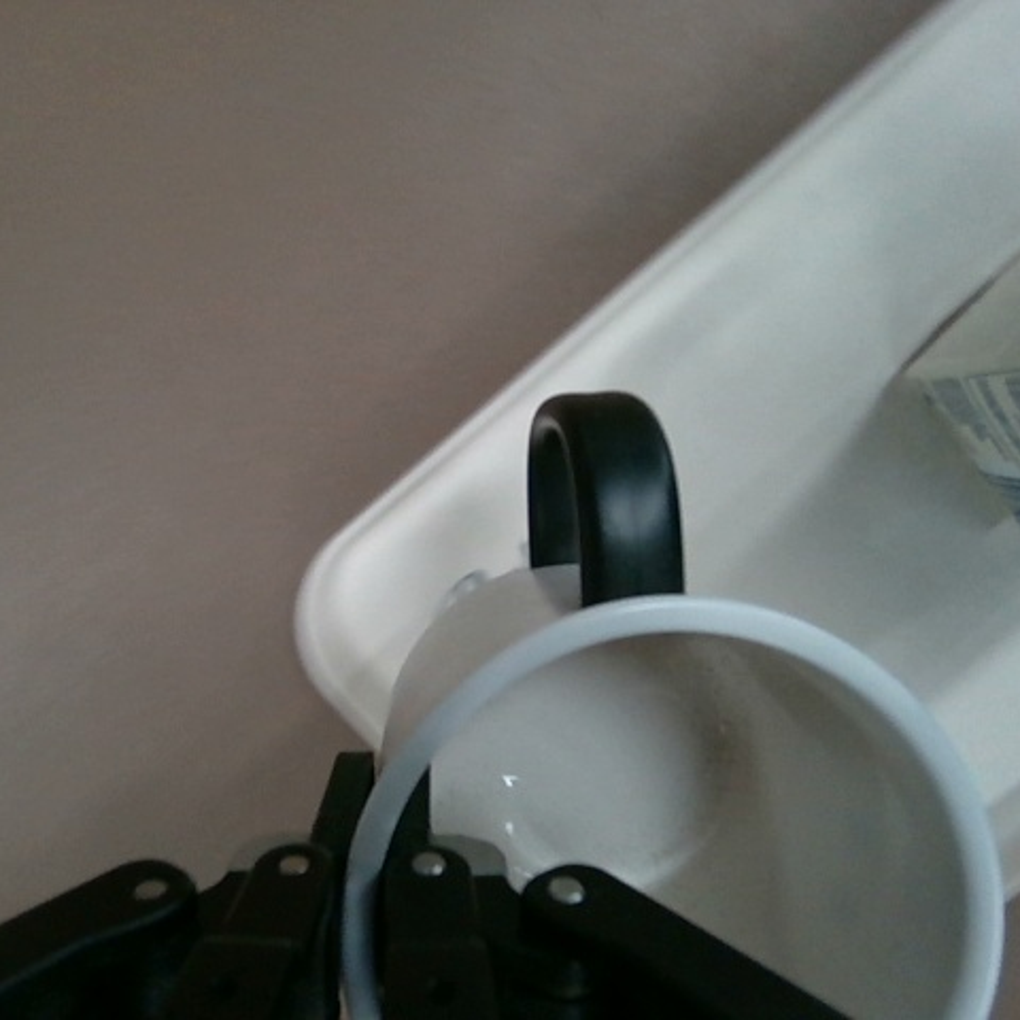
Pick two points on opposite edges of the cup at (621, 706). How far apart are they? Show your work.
Actual size ≈ 7.7 cm
Endpoints: (392, 706), (923, 706)
Apparent size = 923 - 392 = 531 px
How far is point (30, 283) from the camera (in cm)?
23.6
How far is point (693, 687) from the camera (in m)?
0.169
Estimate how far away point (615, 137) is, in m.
0.228
